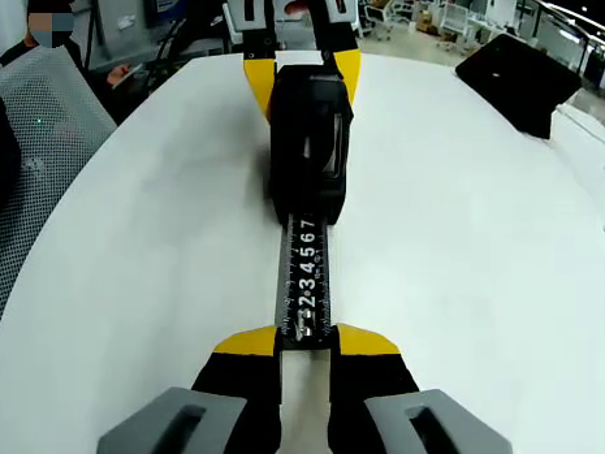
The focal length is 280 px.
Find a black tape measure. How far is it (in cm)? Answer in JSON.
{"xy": [306, 324], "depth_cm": 11.8}
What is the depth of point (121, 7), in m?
1.50
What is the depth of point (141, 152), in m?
0.24
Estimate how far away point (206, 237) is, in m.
0.17
